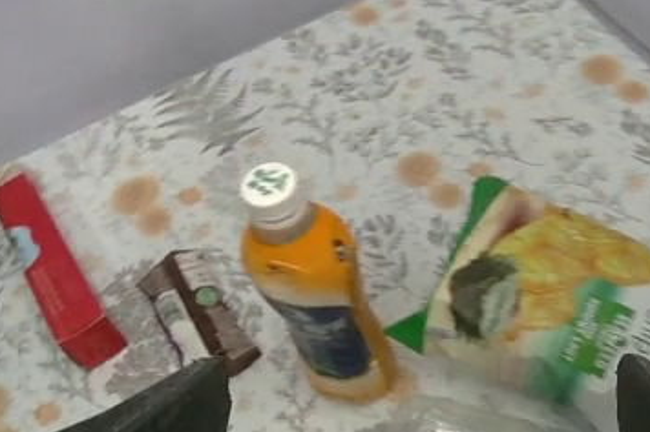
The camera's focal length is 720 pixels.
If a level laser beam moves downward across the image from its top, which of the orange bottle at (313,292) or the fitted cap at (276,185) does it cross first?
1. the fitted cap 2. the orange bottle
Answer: 1
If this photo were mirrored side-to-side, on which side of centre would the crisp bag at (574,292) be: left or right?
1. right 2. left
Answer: 2
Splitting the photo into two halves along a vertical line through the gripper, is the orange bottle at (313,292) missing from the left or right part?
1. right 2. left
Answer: 1
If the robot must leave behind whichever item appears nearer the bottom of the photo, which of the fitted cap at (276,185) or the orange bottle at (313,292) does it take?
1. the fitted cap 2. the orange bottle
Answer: 1
